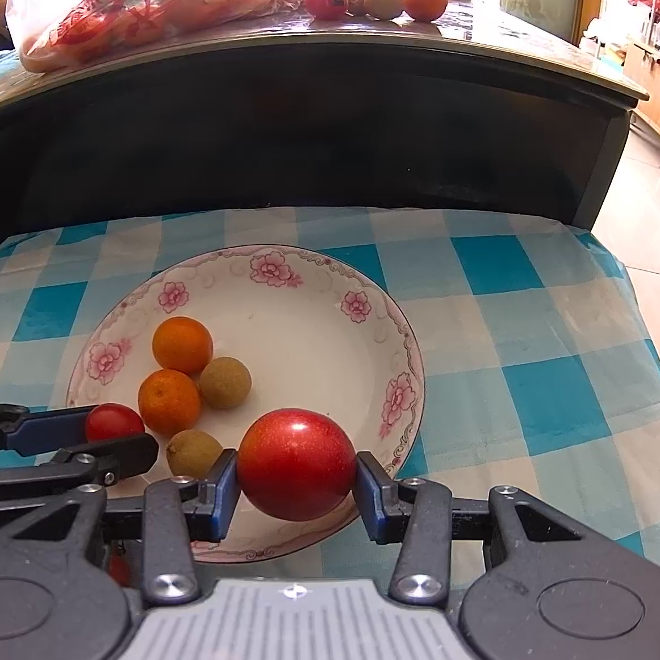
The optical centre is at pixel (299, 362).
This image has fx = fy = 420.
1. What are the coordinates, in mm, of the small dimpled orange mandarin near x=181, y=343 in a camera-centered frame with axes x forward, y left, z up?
(215, 58, 10)
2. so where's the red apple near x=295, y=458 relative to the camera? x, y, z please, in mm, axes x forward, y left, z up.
(120, -1, -27)
